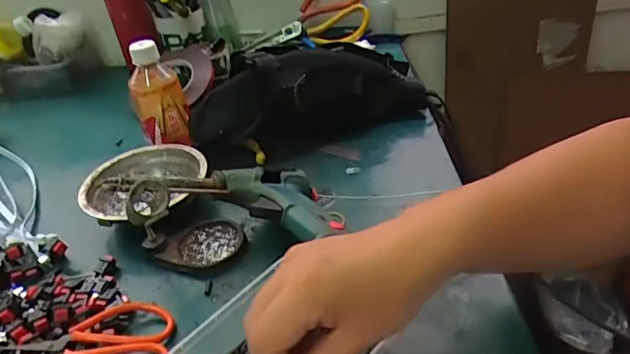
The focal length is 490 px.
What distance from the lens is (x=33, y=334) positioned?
1.218 feet

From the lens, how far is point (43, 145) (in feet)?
2.13

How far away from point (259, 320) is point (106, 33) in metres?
0.73

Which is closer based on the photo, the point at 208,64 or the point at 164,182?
the point at 164,182

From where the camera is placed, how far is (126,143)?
0.64m

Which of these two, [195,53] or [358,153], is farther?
[195,53]

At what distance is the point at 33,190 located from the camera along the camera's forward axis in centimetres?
57.8

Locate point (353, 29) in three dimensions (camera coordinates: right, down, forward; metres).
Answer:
(0.057, -0.216, 0.716)

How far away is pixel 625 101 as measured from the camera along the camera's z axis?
2.681 feet

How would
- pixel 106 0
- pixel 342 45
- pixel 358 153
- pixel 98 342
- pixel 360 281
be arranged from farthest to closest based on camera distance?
pixel 106 0 → pixel 342 45 → pixel 358 153 → pixel 98 342 → pixel 360 281

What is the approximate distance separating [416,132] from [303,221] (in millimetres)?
235

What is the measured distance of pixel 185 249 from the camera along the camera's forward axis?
460 millimetres

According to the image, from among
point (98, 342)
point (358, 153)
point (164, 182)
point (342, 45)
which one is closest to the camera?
point (98, 342)

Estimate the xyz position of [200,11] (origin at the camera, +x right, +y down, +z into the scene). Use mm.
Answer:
(-180, -259, 762)

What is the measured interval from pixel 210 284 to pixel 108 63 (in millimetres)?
606

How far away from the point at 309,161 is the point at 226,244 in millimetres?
139

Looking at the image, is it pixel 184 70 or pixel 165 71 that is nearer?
pixel 165 71

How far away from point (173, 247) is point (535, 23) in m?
0.69

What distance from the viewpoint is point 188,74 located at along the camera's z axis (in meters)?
0.72

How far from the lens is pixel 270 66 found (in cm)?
52.5

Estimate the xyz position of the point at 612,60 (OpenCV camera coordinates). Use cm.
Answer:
(45.6, -17.8, 74.7)

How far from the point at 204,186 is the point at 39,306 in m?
0.16

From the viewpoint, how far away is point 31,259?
0.46 meters
